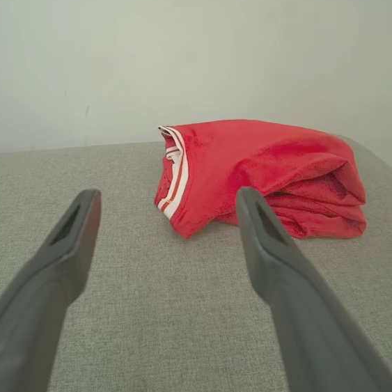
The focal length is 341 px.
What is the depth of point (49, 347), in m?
0.070
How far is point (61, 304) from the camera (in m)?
0.078
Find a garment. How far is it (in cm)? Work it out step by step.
Pixel: (271, 169)
Endpoints: (160, 179), (359, 178)
Size in pixels = sqrt((359 - 160)^2 + (179 - 178)^2) = 199 px
True size ≈ 19.4 cm
Distance = focal length * true size / size in pixels = 341 * 19.4 / 199 = 33.2 cm
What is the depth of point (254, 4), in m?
0.552
